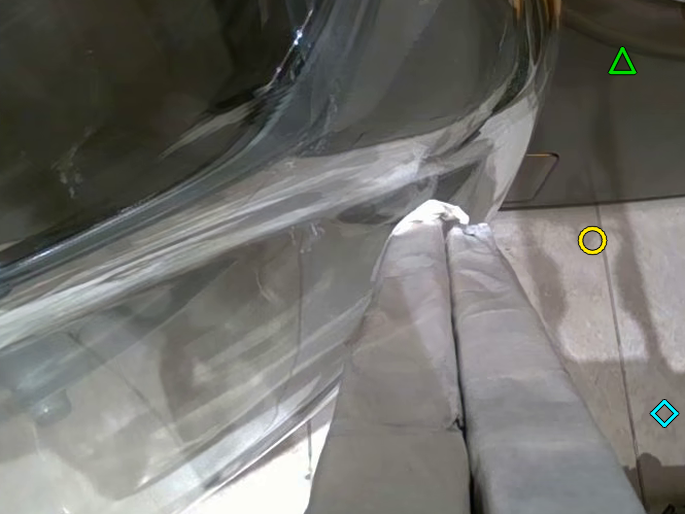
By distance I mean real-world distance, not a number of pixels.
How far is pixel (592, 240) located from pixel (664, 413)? distance from pixel (592, 240) to pixel (664, 413) is roughly 20.1 cm
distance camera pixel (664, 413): Along the camera's viewing axis, pixel (664, 413) is 67.3 cm out.
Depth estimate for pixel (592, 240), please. Pixel (592, 240) sits 73.9 cm from the camera.
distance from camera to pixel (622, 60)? The z-distance from the camera to pixel (622, 60) is 47.0 cm.
